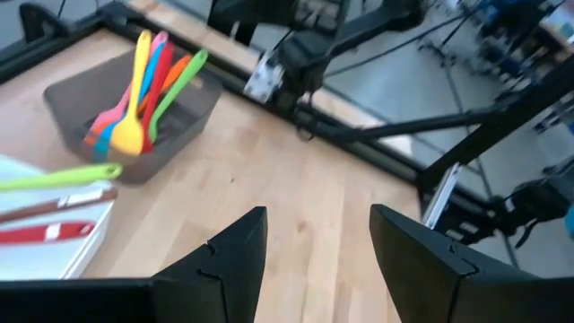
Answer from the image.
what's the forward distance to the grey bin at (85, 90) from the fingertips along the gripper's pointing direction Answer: ~11.3 in.
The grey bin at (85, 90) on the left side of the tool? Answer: Yes.
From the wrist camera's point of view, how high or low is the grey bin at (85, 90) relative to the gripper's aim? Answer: Up 0.7 in.
